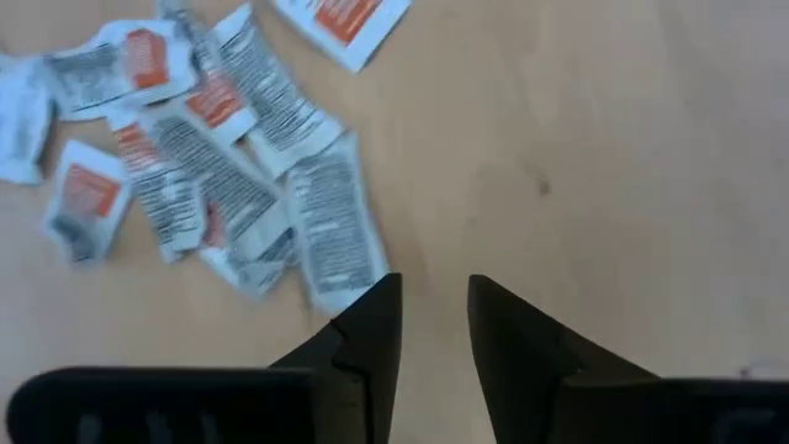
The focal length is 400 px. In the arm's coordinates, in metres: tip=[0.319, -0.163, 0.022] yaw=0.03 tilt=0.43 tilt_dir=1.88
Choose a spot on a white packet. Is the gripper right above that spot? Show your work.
White packet: pixel (297, 130)
Where the gripper would land: (438, 287)
Offset right in the picture ≈ -0.048 m
Offset up in the picture ≈ 0.055 m
Picture right, in the arm's axes = (cos(yaw), sin(yaw)) = (cos(0.03), sin(0.03)) = (1.000, 0.030)
Picture up, in the arm's axes = (-sin(yaw), cos(yaw)) = (-0.030, 1.000)
Move = offset right · picture right + offset up · picture up = -0.048 · (1.000, 0.030) + 0.055 · (-0.030, 1.000) = (-0.050, 0.054) m
Target = tip + move = (0.319, -0.163) + (-0.050, 0.054) = (0.269, -0.109) m
Distance to move = √((-0.050)² + 0.054²) = 0.074 m
Lined up (within 0.02 m)? 0.074 ≥ 0.02, so no
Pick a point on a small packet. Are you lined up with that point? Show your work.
Small packet: pixel (86, 210)
Where the gripper would land: (438, 287)
Offset right in the picture ≈ -0.133 m
Offset up in the picture ≈ 0.029 m
Picture right, in the arm's axes = (cos(yaw), sin(yaw)) = (cos(0.03), sin(0.03)) = (1.000, 0.030)
Picture up, in the arm's axes = (-sin(yaw), cos(yaw)) = (-0.030, 1.000)
Move = offset right · picture right + offset up · picture up = -0.133 · (1.000, 0.030) + 0.029 · (-0.030, 1.000) = (-0.134, 0.025) m
Target = tip + move = (0.319, -0.163) + (-0.134, 0.025) = (0.185, -0.138) m
Distance to move = √((-0.134)² + 0.025²) = 0.136 m
Lined up (within 0.02 m)? 0.136 ≥ 0.02, so no
